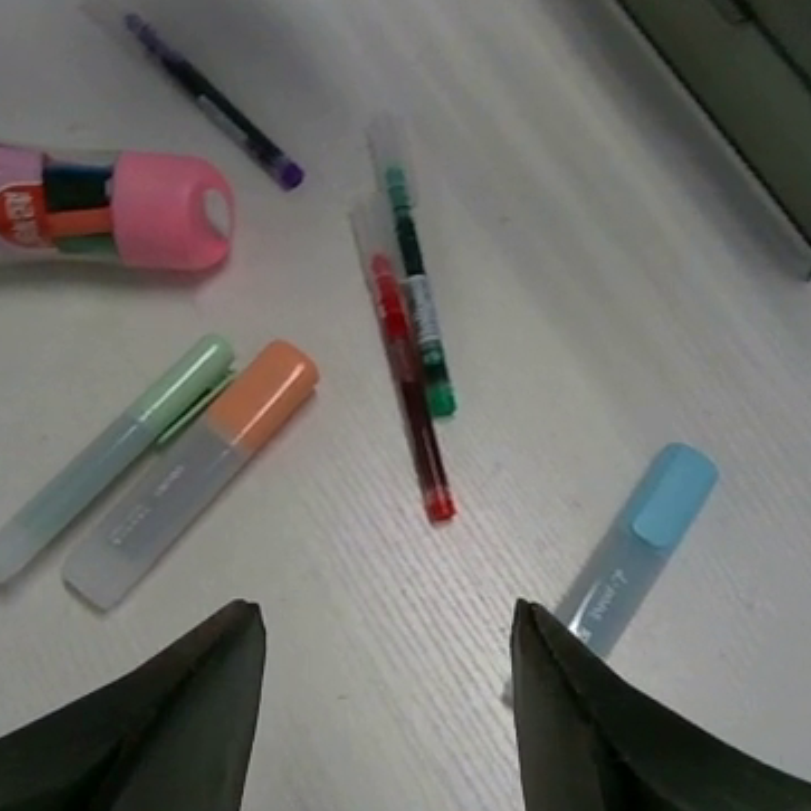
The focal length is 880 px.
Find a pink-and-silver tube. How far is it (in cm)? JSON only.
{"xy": [45, 202], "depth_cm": 31.8}
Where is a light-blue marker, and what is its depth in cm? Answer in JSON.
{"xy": [635, 539], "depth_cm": 31.7}
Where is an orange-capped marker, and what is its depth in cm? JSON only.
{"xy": [188, 476], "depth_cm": 31.5}
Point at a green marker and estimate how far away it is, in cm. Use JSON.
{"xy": [112, 456], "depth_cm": 31.6}
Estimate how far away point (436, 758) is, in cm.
30.3
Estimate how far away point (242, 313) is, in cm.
35.1
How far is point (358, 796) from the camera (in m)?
0.297
